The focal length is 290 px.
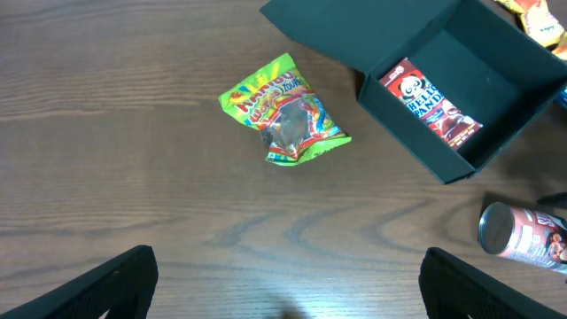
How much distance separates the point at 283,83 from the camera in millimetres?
433

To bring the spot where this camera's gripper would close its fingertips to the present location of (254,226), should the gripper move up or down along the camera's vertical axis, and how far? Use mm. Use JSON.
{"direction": "down", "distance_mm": 64}

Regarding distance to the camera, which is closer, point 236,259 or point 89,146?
point 236,259

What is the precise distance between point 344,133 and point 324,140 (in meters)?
0.035

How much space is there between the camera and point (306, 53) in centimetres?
48.1

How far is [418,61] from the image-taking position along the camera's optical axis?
46.4 cm

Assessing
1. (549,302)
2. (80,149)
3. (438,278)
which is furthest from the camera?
(80,149)

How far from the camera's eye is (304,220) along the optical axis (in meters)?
0.417

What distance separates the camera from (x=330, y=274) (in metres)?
0.398

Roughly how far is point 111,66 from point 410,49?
0.498 metres

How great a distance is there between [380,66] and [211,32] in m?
0.299

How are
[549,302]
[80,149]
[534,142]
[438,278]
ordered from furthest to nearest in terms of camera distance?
1. [80,149]
2. [534,142]
3. [549,302]
4. [438,278]

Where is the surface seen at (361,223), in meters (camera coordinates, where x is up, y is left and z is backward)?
(-0.092, -0.109, -0.411)

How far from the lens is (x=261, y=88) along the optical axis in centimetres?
42.8

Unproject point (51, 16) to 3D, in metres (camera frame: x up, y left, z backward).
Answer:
(0.267, 0.437, -0.533)

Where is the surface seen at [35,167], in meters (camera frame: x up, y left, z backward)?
(-0.014, 0.406, -0.462)

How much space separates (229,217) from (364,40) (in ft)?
1.088

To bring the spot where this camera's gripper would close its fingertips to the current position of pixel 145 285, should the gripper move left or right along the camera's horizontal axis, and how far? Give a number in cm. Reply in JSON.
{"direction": "left", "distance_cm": 4.3}

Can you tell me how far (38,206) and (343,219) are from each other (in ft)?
1.549

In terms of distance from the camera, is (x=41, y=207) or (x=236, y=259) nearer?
(x=236, y=259)

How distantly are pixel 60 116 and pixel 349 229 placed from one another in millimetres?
507

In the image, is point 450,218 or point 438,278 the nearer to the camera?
point 438,278

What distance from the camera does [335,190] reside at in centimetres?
42.4

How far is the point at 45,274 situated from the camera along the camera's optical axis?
1.385ft

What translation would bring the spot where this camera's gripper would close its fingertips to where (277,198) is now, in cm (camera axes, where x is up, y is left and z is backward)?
(-2.5, 1.1, -33.2)

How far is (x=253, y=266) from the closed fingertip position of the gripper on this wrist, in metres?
0.336

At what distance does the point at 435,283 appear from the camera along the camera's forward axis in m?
0.086
